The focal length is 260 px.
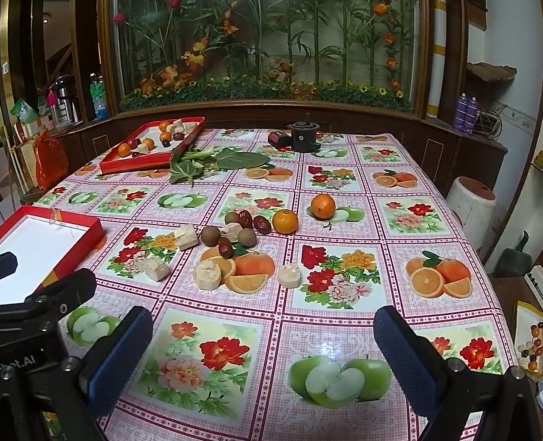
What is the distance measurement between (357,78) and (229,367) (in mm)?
1463

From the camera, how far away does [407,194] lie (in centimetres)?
40.6

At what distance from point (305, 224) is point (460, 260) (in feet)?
0.719

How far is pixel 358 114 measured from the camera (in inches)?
47.79

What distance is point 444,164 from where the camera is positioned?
3.917ft

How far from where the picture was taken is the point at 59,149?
1.171 metres

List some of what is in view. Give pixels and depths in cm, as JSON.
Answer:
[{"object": "flowered tablecloth", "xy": [333, 320], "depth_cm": 23.2}]

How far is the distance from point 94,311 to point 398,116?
144.4cm

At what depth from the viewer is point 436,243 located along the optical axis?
302 millimetres

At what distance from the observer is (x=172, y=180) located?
0.462 meters

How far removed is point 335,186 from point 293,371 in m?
0.331

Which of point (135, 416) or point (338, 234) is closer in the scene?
point (135, 416)

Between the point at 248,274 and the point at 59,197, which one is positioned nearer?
the point at 248,274

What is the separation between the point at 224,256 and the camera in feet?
0.979

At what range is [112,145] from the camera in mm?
1380

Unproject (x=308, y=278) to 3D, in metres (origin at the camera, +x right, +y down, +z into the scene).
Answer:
(0.040, 0.062, 0.277)

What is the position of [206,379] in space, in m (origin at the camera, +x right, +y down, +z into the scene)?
(-0.052, 0.129, 0.181)

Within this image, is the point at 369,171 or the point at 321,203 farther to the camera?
the point at 369,171
